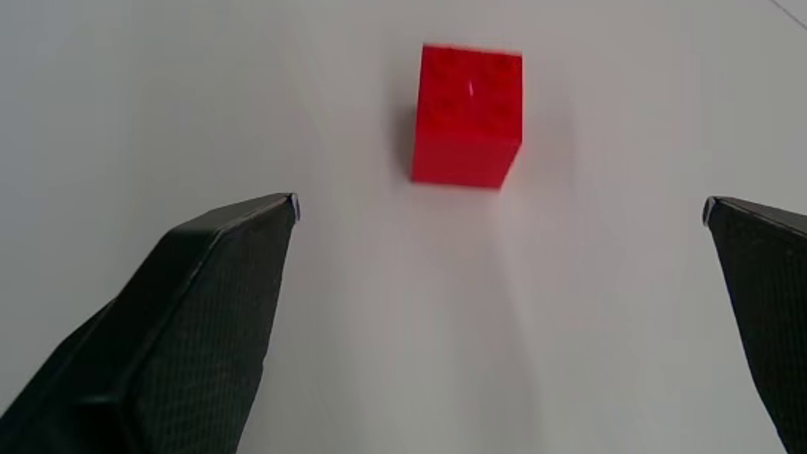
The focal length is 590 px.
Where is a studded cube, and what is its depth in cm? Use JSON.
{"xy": [469, 88], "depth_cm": 16.4}
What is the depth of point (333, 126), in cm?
19.5
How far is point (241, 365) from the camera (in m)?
0.076
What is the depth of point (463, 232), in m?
0.184
